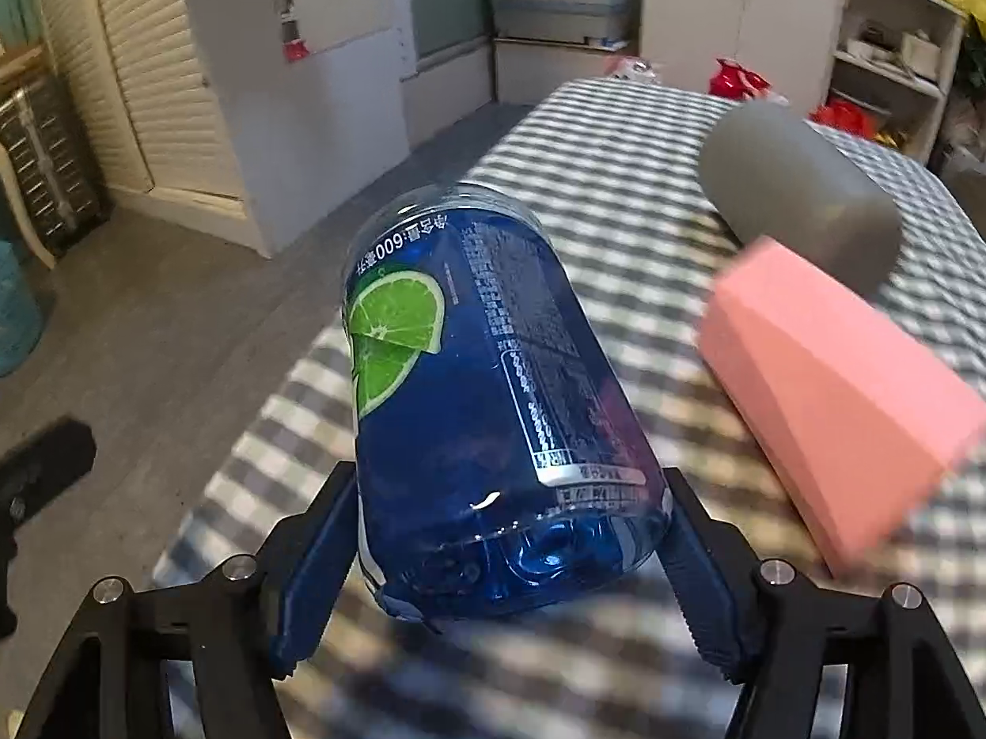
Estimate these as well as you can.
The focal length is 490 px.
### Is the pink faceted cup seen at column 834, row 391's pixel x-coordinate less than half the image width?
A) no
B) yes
A

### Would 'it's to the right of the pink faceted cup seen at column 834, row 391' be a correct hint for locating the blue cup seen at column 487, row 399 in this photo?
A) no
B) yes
A

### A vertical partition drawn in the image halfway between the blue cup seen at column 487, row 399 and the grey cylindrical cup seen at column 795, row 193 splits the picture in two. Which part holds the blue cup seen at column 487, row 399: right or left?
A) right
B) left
B

